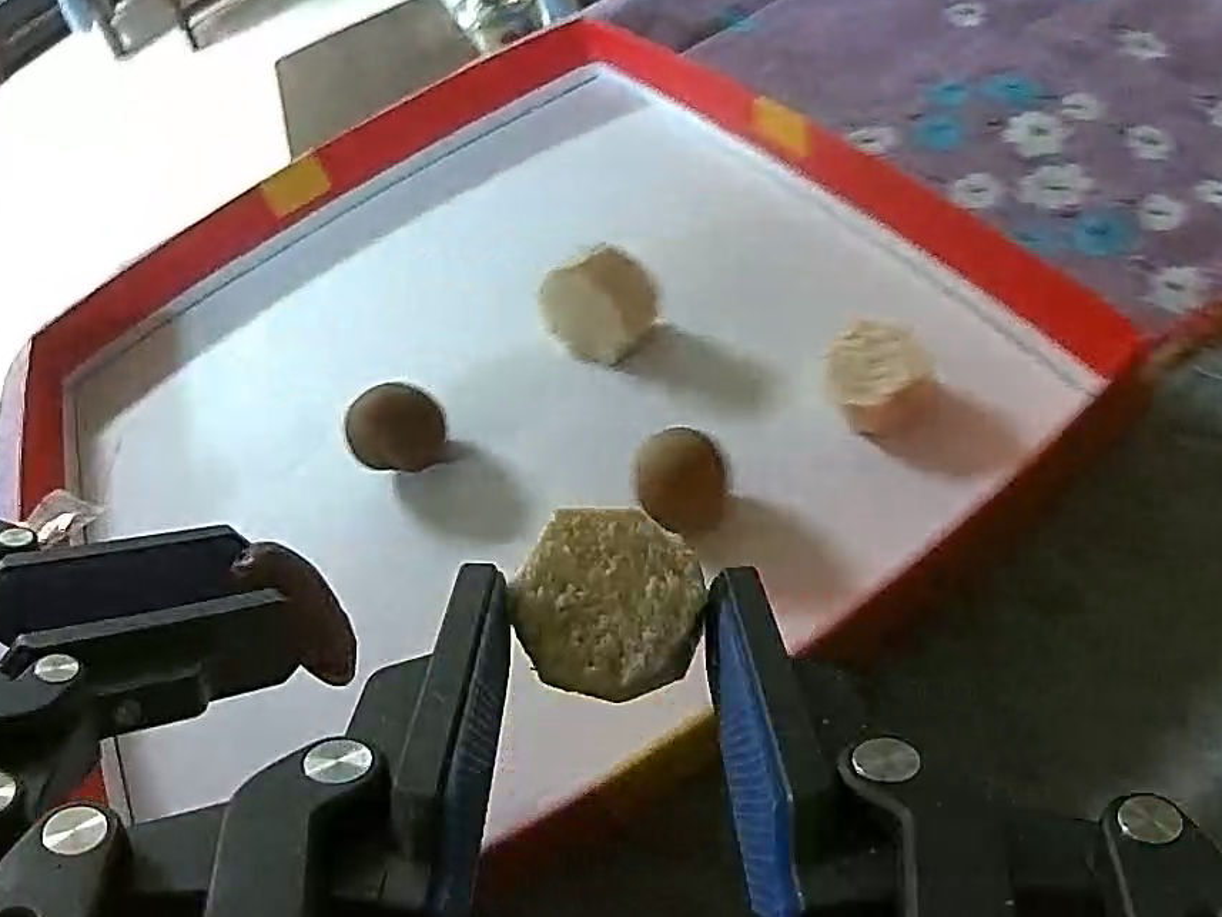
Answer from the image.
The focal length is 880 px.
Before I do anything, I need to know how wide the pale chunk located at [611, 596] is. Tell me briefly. Roughly 1.0 inches.
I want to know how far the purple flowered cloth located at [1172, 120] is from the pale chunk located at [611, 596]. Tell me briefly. Close to 10.9 inches.
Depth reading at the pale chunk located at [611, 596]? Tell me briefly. It's roughly 4.4 inches from the lens.
